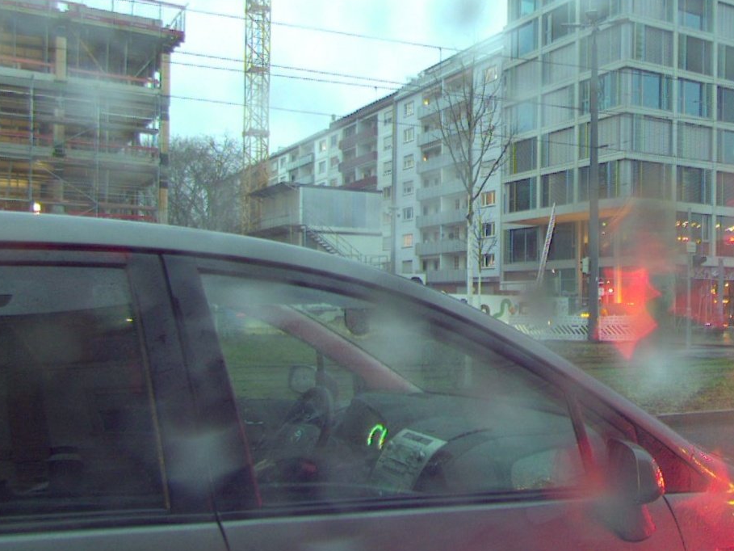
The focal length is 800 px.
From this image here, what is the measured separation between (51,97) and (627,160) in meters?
36.8

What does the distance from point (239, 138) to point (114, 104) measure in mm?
22063

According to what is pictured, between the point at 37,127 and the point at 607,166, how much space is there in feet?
124

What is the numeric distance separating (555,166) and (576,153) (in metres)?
2.61

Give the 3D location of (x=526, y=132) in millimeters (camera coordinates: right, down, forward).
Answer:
(13014, -11071, 64161)

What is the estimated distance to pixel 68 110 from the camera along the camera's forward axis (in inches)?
1902

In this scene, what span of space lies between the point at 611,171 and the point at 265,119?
28.7 metres

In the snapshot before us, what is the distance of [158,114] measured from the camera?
45054 millimetres

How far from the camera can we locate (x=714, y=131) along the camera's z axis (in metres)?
59.0

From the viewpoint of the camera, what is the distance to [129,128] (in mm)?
52518

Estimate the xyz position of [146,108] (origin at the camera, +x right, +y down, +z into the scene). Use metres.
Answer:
(-12.94, -9.47, 47.98)

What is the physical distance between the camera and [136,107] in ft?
152

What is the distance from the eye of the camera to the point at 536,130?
62557mm

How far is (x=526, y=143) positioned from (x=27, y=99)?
124 feet

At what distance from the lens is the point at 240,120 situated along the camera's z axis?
67.7m

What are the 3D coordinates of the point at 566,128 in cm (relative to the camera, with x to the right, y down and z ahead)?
(1522, -1074, 5992)

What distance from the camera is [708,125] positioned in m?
58.3

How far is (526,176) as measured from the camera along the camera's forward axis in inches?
2499
